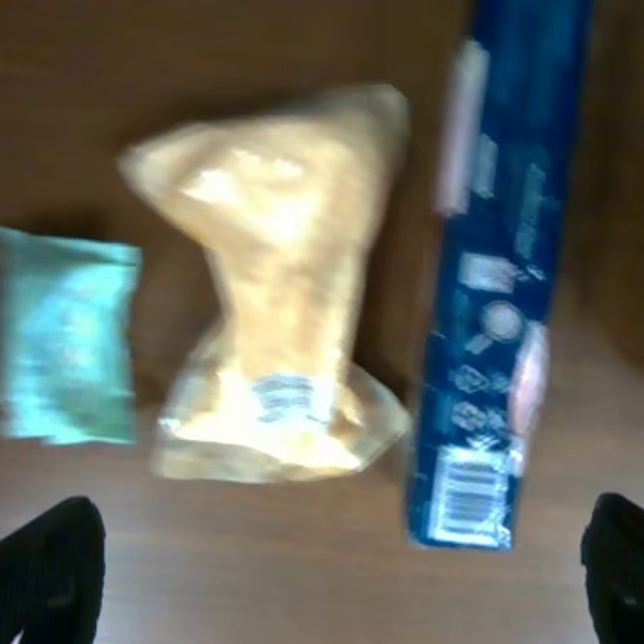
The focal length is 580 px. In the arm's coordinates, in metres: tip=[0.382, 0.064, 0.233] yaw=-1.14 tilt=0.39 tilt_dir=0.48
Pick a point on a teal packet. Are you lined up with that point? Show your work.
Teal packet: pixel (68, 278)
Spot straight below the gripper: (372, 353)
Gap right in the picture ≈ -0.159 m
Gap up in the picture ≈ 0.041 m
Picture right, in the arm's axes = (cos(yaw), sin(yaw)) = (cos(-1.14), sin(-1.14)) = (0.418, -0.909)
Picture up, in the arm's axes = (-sin(yaw), cos(yaw)) = (0.909, 0.418)
Move = gap right × picture right + gap up × picture up = -0.159 × (0.418, -0.909) + 0.041 × (0.909, 0.418) = (-0.029, 0.162) m
Target = tip + move = (0.382, 0.064) + (-0.029, 0.162) = (0.353, 0.226) m
Length of the move = √((-0.029)² + 0.162²) = 0.165 m
Lined up (within 0.02 m)? 0.165 ≥ 0.02, so no
